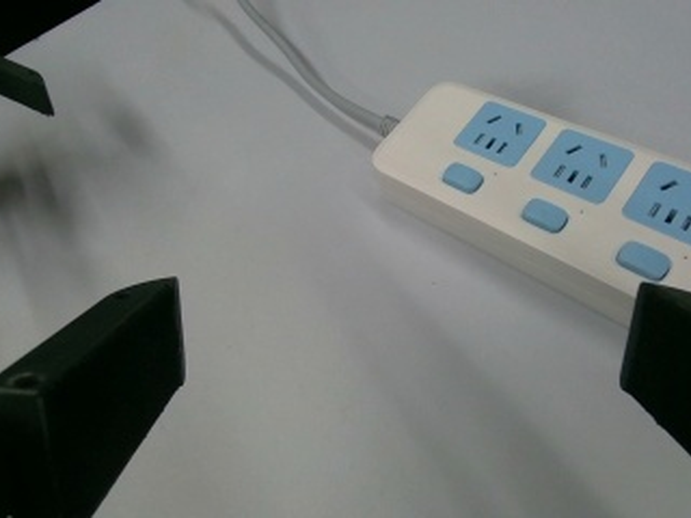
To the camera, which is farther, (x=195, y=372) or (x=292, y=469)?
(x=195, y=372)

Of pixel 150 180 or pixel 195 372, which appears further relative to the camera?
pixel 150 180

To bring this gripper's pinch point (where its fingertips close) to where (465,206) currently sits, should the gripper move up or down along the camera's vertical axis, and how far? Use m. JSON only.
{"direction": "up", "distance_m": 0.031}

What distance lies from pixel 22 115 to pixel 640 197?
17.80 inches

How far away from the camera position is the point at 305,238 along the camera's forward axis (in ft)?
0.868

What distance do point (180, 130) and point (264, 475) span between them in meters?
0.244

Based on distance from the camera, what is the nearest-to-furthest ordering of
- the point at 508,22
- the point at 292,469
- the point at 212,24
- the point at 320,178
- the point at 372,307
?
the point at 292,469 < the point at 372,307 < the point at 320,178 < the point at 508,22 < the point at 212,24

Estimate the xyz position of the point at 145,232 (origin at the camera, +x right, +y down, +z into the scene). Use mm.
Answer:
(-126, -17, 298)

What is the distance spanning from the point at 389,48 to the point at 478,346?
0.726 ft

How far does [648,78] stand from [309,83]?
208 mm

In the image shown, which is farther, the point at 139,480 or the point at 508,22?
the point at 508,22

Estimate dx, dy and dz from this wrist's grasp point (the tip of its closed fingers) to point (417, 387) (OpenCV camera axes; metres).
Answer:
(0.022, 0.051, 0.097)

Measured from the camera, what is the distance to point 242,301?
10.04 inches

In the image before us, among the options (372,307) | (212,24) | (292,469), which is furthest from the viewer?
(212,24)

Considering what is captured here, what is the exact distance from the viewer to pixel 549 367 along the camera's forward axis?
199 mm

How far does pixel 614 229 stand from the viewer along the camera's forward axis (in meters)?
0.192

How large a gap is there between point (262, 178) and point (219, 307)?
8.8 centimetres

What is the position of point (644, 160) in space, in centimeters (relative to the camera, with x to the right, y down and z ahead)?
(13.2, -4.3, 20.4)

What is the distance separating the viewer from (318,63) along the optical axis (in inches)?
13.30

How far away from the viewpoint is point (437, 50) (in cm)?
31.4

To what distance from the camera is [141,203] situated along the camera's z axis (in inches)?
12.26

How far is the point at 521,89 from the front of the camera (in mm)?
279

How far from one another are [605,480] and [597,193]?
0.116 m

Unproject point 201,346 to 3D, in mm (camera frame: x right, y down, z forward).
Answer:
(-75, 46, 248)

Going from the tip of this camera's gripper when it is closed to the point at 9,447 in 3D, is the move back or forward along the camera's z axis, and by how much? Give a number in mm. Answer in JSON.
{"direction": "back", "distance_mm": 54}

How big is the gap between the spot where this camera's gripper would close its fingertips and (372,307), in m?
0.123

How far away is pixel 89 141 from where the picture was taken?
357 mm
